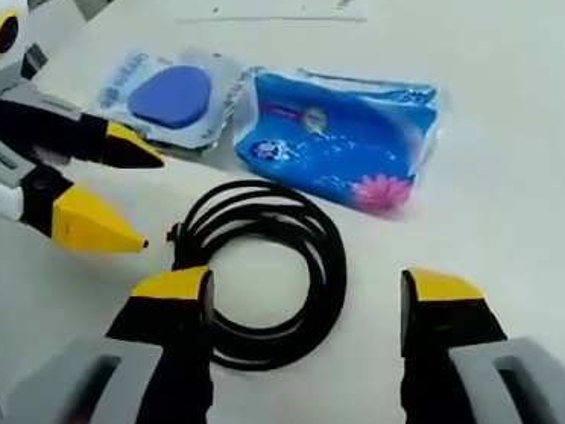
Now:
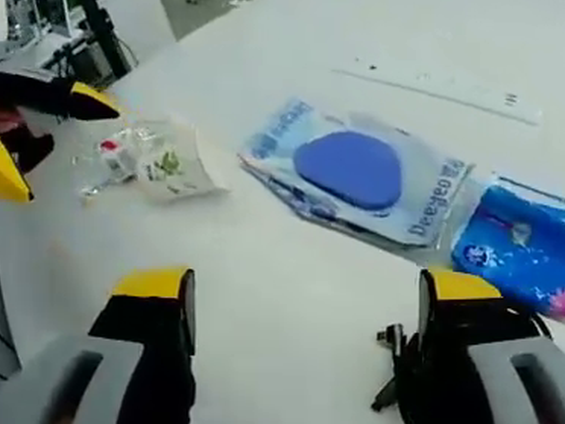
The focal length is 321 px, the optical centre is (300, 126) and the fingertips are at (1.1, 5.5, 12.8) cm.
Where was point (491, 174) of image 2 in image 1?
[296, 71]
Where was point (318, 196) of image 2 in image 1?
[140, 126]
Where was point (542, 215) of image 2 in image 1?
[334, 96]
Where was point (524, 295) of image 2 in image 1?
[319, 186]
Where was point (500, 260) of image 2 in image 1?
[294, 152]
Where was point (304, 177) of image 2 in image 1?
[134, 113]
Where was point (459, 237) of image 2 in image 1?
[245, 135]
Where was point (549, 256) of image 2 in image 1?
[354, 141]
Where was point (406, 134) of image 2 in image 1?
[219, 56]
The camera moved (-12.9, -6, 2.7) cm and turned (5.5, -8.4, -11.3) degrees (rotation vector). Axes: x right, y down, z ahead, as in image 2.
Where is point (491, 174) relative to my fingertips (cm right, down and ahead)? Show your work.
In image 1: (296, 71)
Lens distortion: too large to triangulate
Estimated depth: about 24.9 cm
Right of the camera: about 17.1 cm
Down from the camera: about 4.2 cm
From the fingertips = (right, down, depth) - fingertips = (17.1, 4.2, 24.9) - (1.1, 5.5, 12.8) = (16.0, -1.3, 12.1) cm
Between the fingers? no
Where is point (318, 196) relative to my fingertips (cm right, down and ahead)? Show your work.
In image 1: (140, 126)
Lens distortion: too large to triangulate
Estimated depth: about 27.7 cm
Right of the camera = (x - centre x) * depth / focal length = (318 - 300) * 27.7 / 321 = 1.6 cm
Down from the camera = (y - centre y) * depth / focal length = (196 - 126) * 27.7 / 321 = 6.0 cm
From the fingertips = (right, down, depth) - fingertips = (1.6, 6.0, 27.7) - (1.1, 5.5, 12.8) = (0.5, 0.5, 14.9) cm
Between the fingers? no
